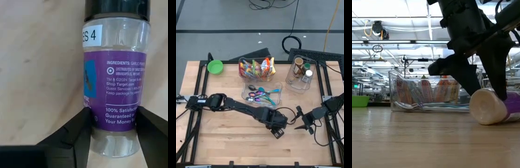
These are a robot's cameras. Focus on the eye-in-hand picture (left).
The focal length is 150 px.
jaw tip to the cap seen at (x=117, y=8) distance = 3 inches
